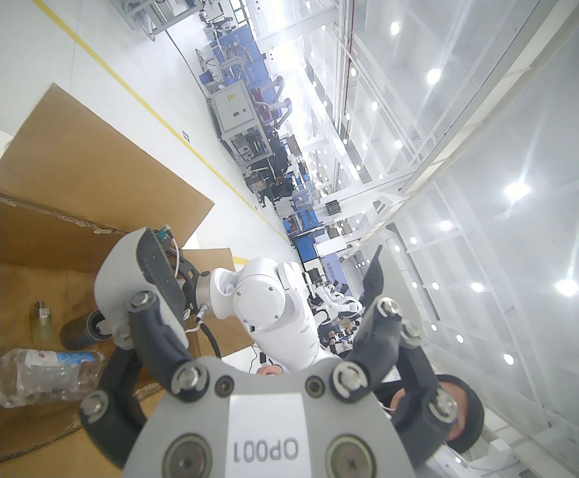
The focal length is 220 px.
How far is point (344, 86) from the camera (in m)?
6.964
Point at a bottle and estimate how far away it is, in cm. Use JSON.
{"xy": [45, 365], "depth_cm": 25.8}
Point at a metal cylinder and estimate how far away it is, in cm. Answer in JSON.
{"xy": [81, 332], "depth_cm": 31.0}
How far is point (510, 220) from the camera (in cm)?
432.6
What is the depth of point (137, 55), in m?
2.186
